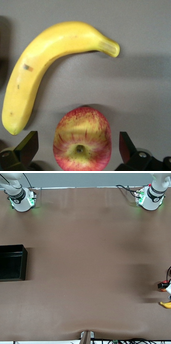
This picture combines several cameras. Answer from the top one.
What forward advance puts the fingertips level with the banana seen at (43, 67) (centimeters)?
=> 1.1 cm
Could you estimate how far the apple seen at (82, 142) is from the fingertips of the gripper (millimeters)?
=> 26 mm
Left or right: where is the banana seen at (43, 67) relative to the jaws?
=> left
